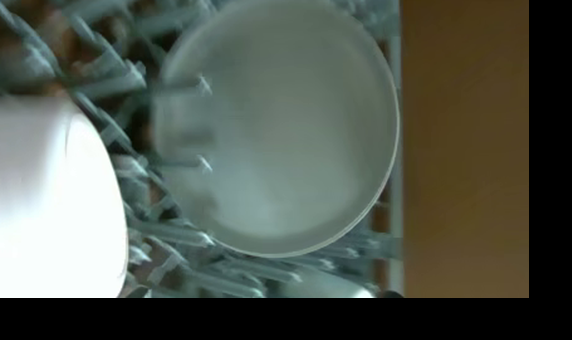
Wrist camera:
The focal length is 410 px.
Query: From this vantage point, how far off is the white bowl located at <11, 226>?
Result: Roughly 171 mm.
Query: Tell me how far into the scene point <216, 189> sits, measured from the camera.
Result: The depth is 339 mm.
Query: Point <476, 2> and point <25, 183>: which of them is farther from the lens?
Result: Point <476, 2>.
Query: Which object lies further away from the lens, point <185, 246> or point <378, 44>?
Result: That would be point <378, 44>.
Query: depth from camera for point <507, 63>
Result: I'd estimate 528 mm.
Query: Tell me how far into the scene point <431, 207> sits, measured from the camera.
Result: About 587 mm.
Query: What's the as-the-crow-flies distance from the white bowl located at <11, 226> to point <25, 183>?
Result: About 18 mm apart.
